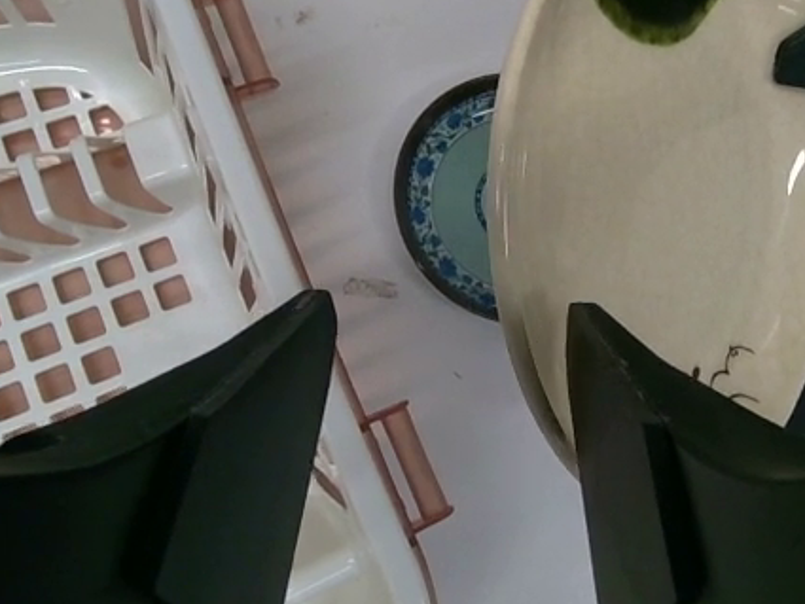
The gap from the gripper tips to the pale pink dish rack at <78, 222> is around 11.0 inches.
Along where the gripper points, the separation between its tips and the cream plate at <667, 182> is 2.1 inches.
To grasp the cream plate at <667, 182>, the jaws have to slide right.
